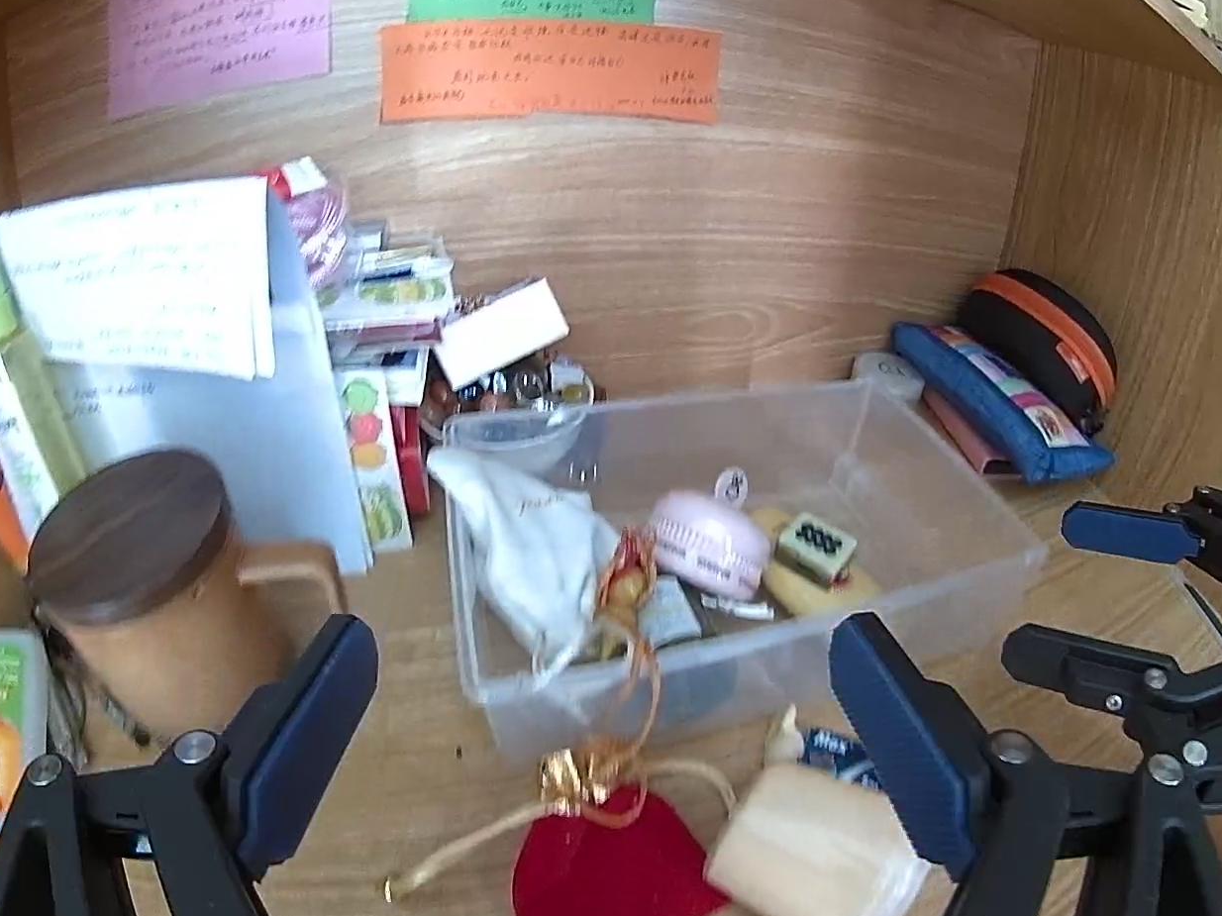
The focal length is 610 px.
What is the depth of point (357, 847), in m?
0.187
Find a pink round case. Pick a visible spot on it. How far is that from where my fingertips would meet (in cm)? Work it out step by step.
Where the fingertips would meet: at (603, 613), depth ≈ 13.1 cm
Pink round case: at (704, 542), depth ≈ 25.8 cm
Forward = object depth - fingertip depth = 25.8 - 13.1 = 12.7 cm
Right of the fingertips ≈ 4.3 cm
Down from the fingertips ≈ 0.3 cm
Total distance = √(forward² + right² + down²) = √(12.7² + 4.3² + 0.3²) = 13.4 cm
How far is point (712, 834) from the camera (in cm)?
20.3
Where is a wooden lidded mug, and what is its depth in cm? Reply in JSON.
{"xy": [150, 596], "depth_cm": 14.6}
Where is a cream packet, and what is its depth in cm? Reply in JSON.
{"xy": [813, 854], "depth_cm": 14.6}
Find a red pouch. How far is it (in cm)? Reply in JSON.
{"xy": [605, 883], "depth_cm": 17.4}
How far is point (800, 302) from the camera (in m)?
0.450
